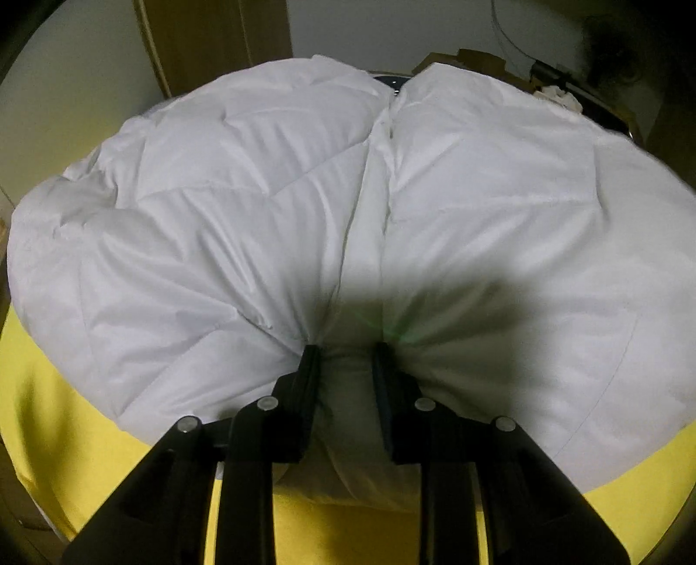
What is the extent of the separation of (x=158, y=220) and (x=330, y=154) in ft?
0.35

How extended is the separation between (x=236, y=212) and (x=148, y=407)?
106mm

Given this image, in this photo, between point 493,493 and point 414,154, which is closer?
point 493,493

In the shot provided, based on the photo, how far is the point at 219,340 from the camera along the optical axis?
0.10 m

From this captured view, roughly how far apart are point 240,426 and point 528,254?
5.40 inches

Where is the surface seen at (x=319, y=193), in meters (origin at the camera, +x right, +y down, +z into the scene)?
(-0.013, -0.048, 0.132)

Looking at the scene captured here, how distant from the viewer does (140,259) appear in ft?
0.35

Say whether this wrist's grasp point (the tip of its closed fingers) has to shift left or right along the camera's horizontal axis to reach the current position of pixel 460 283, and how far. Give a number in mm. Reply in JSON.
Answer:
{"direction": "right", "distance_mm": 50}

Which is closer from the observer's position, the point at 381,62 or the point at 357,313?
the point at 357,313

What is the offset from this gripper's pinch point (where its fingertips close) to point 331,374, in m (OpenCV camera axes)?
(-0.007, -0.001, -0.025)

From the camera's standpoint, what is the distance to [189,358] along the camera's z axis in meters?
0.10

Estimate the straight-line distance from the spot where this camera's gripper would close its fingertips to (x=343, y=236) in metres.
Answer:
0.06

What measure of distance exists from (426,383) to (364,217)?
3.32 inches

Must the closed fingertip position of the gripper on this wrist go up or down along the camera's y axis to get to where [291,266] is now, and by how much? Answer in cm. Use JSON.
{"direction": "up", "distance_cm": 4.6}

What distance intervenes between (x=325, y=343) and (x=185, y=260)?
7.6cm

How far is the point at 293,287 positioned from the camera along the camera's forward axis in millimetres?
117

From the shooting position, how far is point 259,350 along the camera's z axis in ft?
0.35

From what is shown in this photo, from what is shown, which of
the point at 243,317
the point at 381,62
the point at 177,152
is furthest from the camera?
the point at 381,62

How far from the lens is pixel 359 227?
0.13m

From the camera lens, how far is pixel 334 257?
0.413 ft

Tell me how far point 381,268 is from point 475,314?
4.9cm

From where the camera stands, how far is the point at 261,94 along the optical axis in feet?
0.50

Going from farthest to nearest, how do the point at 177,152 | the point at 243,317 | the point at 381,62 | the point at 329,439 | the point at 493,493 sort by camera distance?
the point at 381,62 → the point at 177,152 → the point at 243,317 → the point at 329,439 → the point at 493,493

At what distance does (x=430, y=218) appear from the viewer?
4.92 inches

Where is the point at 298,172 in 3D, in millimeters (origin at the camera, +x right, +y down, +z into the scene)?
(-26, -64, 138)

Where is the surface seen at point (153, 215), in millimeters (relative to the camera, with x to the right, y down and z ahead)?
(-109, -41, 120)

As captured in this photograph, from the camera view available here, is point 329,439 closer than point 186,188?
Yes
